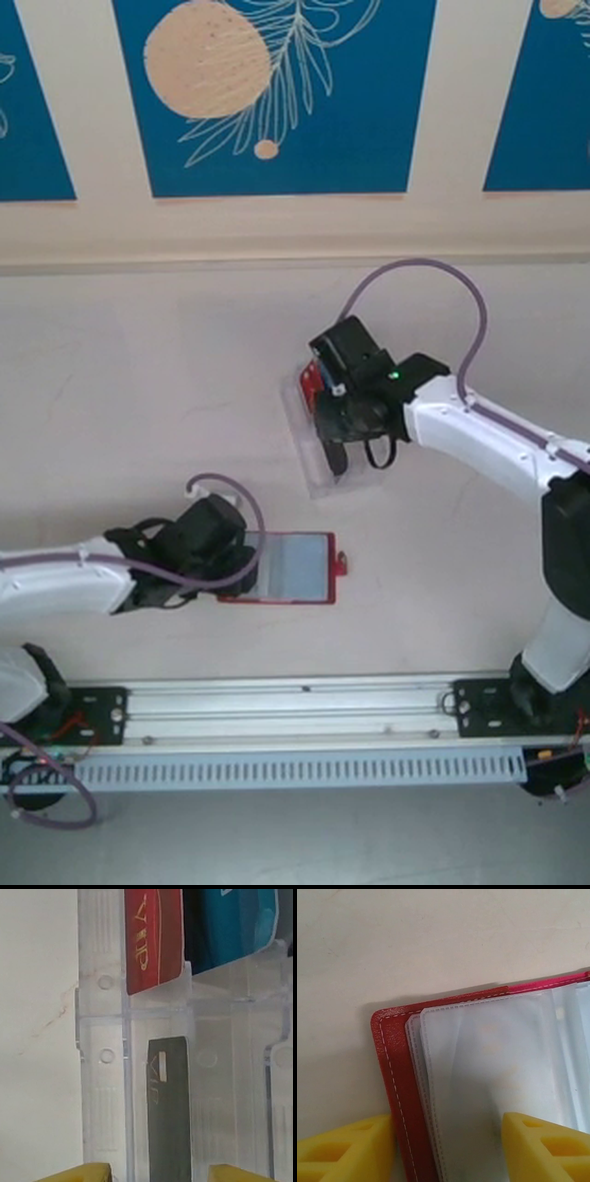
The camera sees point [239, 1154] at a depth of 8 inches.
The estimated depth of point [27, 989] from the camera is 8 inches.
Taking depth into account, point [106, 1073] and point [239, 1154] are 3 inches apart.
Along the camera's viewing axis, point [224, 1011] is 8 inches out.
Point [202, 1127] sits 8 inches from the camera.
Measured from the camera, point [82, 1044] is 8 inches away.
